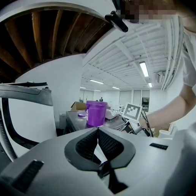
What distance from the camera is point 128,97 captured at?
4.959 metres

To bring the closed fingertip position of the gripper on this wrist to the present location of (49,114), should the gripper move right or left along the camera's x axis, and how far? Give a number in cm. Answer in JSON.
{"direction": "left", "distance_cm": 31.5}

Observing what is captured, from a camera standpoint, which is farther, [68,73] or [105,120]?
[68,73]

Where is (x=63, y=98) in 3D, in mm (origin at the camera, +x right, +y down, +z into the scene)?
(-968, 14, 1451)

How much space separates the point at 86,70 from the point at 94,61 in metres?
1.031

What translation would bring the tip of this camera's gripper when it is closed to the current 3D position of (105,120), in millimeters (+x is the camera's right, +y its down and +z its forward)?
(66, 146, 386)

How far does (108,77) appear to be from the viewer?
373.5 cm

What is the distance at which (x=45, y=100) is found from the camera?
27.6cm

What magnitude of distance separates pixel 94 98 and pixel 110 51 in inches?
182.67

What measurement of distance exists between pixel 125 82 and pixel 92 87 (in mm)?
2671

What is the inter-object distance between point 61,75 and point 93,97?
4.511 metres

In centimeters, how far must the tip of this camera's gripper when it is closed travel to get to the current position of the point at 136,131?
16.6

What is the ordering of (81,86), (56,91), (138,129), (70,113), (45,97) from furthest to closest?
1. (81,86)
2. (56,91)
3. (70,113)
4. (45,97)
5. (138,129)

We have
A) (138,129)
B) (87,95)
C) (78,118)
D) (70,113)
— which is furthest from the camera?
(87,95)

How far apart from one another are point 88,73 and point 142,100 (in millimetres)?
5025

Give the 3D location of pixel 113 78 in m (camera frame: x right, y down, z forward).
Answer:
(1.096, -1.361, 3.811)

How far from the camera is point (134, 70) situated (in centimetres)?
249.7

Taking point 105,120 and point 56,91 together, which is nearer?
point 105,120

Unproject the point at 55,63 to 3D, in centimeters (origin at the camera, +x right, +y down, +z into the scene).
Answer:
(-108.0, -90.0, 115.4)

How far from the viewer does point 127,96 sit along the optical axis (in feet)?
16.560

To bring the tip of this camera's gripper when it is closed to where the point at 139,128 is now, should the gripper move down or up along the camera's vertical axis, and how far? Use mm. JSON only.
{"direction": "down", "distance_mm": 57}

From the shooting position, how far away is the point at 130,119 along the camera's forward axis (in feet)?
0.625

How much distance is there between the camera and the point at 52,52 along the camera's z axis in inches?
32.86

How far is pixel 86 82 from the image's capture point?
4.337 meters

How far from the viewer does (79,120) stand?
1.428 feet

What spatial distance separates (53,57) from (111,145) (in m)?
1.830

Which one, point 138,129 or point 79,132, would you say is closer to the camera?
point 79,132
